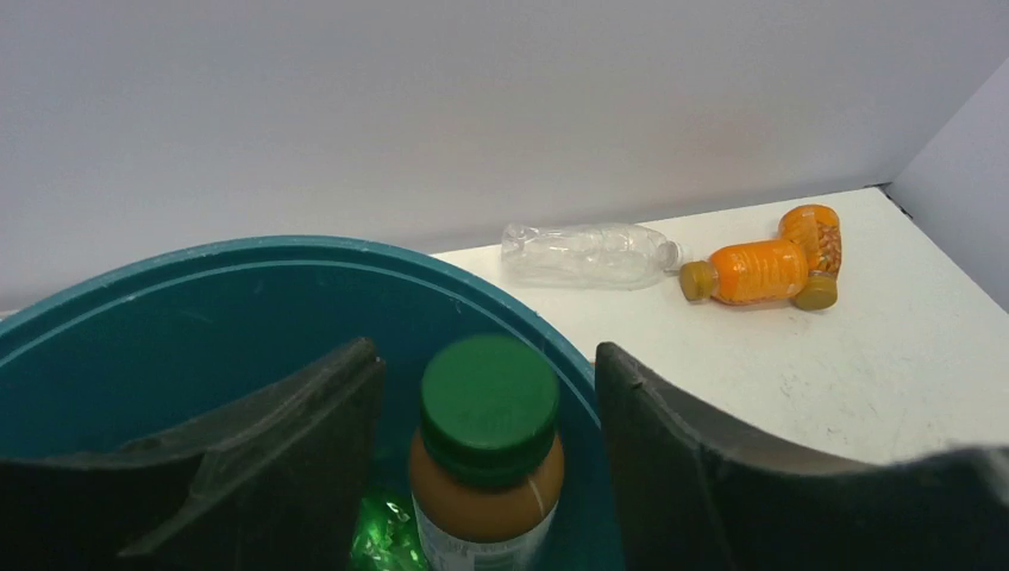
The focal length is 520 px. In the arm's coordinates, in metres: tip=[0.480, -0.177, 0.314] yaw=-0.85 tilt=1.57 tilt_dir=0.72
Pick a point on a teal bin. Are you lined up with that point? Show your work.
Teal bin: at (198, 324)
Going straight down, the gripper lands at: (483, 350)
Gap right in the image: about -0.114 m
Gap up in the image: about 0.039 m
Image right, in the arm's axes = (cos(yaw), sin(yaw)) = (cos(-0.85), sin(-0.85)) = (0.660, -0.751)
Image up, in the arm's axes = (-sin(yaw), cos(yaw)) = (0.751, 0.660)
Move = gap right * image right + gap up * image up = -0.114 * (0.660, -0.751) + 0.039 * (0.751, 0.660) = (-0.046, 0.111) m
New position = tip + move = (0.480, -0.177) + (-0.046, 0.111) = (0.434, -0.066) m
Distance to move = sqrt((-0.046)^2 + 0.111^2) = 0.120 m
Lined up (within 0.02 m)? 0.120 >= 0.02, so no
